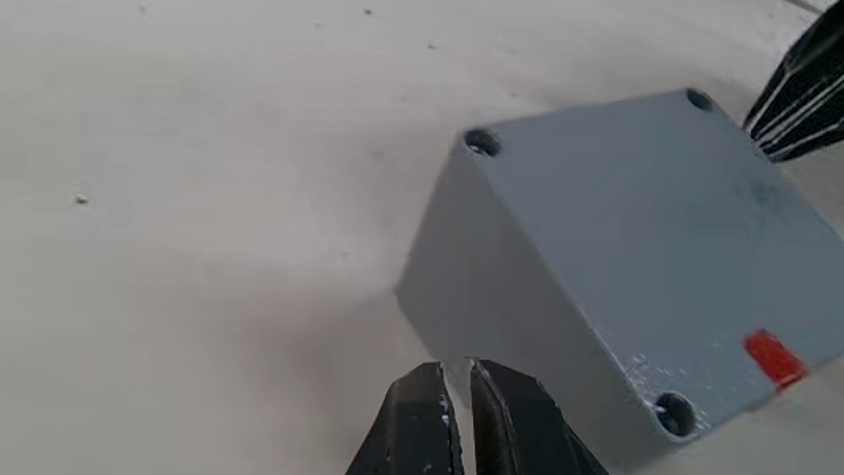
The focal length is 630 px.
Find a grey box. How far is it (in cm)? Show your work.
Position in the image: (606, 250)
Edge pixels: (486, 129), (741, 411)
Size in the image = √((741 − 486)² + (411 − 129)²) = 380 px
Actual size ≈ 7.2 cm
Depth = focal length × actual size / size in the image = 630 × 7.2 / 380 = 11.9 cm
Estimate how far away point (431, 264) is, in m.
0.146
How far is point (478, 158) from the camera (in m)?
0.122
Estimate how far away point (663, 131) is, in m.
0.143
